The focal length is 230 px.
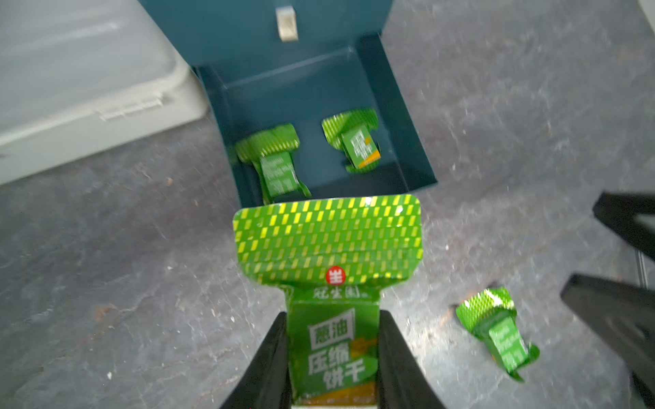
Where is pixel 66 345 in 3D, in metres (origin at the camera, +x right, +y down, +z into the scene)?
(-0.266, 0.139, 0.230)

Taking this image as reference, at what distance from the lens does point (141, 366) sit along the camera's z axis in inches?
9.14

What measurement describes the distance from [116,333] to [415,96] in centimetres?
42.5

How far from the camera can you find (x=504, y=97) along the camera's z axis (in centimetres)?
31.0

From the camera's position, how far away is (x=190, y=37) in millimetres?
175

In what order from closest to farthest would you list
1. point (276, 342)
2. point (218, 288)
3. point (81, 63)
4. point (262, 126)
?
point (276, 342), point (81, 63), point (218, 288), point (262, 126)

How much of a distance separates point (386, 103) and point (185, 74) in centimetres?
20.8

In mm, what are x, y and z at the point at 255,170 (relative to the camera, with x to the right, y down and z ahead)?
(-86, -30, 264)

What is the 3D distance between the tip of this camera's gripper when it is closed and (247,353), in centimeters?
19.8

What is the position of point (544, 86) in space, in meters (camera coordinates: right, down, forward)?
(0.299, -0.146, 0.317)

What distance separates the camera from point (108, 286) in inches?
9.50

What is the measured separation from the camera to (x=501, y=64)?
1.043 ft

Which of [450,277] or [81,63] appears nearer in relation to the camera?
[81,63]

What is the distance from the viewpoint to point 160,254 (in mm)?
250

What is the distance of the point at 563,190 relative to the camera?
29.4 centimetres

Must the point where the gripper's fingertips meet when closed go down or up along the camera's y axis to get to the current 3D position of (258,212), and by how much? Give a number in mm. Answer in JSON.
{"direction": "up", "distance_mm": 45}

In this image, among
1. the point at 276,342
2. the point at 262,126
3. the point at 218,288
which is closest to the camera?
the point at 276,342

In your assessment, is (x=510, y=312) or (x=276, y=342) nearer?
(x=276, y=342)

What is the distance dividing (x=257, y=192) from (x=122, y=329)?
0.189 meters

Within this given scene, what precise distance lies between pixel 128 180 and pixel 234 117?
137 mm

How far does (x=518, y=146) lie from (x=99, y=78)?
446 millimetres

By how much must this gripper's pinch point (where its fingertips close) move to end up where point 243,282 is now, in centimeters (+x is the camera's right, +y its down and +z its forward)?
(-9.6, 3.6, 15.6)

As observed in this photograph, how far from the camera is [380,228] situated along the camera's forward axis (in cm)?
8.1

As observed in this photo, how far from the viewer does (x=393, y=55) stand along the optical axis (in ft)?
1.009

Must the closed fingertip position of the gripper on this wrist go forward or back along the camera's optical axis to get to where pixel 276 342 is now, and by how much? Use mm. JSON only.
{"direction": "back", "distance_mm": 20}

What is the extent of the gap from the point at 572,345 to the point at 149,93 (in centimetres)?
50.9
